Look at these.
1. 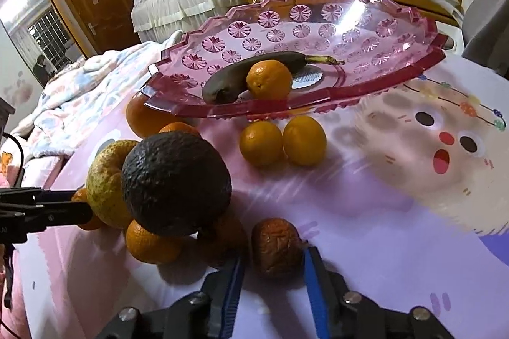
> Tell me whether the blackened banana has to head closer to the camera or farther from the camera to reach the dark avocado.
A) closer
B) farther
A)
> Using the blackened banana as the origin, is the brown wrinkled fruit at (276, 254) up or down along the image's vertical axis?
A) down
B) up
A)
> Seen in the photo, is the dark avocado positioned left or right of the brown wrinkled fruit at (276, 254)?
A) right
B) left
B)
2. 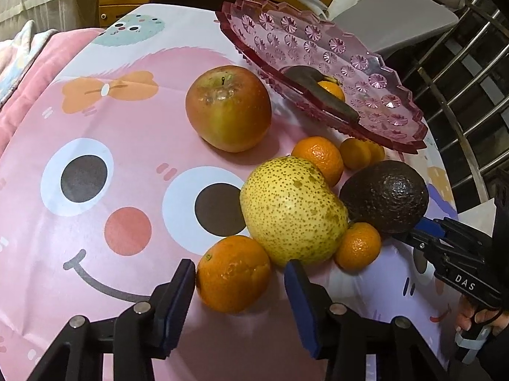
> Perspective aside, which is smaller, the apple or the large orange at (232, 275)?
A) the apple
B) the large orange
B)
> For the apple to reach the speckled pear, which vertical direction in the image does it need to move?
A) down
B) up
A)
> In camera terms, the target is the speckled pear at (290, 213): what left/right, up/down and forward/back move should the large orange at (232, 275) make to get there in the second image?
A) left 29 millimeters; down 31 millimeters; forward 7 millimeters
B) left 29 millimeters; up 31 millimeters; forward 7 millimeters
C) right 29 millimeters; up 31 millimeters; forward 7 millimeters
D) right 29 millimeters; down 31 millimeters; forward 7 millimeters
C)
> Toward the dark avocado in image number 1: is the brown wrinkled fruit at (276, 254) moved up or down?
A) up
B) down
A)
